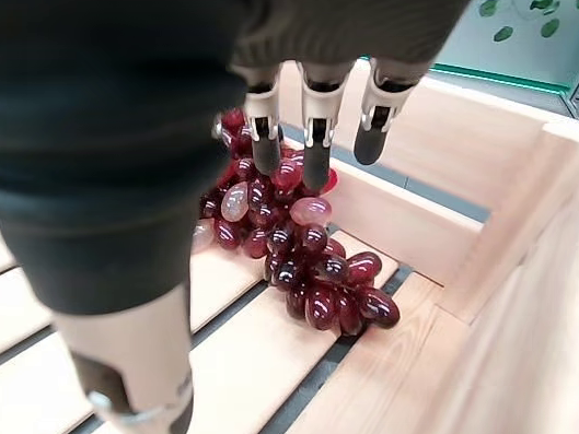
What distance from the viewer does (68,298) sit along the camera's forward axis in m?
0.058

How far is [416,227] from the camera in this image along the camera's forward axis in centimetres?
27.7

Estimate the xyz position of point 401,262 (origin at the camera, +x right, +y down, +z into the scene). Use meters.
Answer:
(0.094, 0.039, 0.295)

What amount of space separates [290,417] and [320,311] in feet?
0.208

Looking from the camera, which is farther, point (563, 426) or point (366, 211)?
point (366, 211)

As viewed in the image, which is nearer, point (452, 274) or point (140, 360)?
point (140, 360)

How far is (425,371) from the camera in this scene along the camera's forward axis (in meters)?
0.218

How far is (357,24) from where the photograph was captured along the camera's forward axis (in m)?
0.073

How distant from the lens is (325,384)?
205mm

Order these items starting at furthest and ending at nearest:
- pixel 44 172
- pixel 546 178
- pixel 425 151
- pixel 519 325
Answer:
1. pixel 425 151
2. pixel 546 178
3. pixel 519 325
4. pixel 44 172

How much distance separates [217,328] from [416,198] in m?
0.176

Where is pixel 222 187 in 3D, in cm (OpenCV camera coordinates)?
(-5.6, -2.5, 29.0)

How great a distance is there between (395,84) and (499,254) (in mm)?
154

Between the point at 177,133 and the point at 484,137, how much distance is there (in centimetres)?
21.8

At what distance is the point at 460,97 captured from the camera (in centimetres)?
22.2

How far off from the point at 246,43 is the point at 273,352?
0.190 meters

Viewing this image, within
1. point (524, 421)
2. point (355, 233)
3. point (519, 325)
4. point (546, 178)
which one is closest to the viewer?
point (524, 421)

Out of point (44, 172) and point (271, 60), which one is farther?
point (271, 60)

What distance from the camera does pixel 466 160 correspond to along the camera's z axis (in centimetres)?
23.2

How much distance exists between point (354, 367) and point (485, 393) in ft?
0.304

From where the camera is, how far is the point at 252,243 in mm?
262

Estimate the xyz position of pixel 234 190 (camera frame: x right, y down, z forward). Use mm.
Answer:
(-44, -21, 278)

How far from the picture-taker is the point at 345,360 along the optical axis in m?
0.217
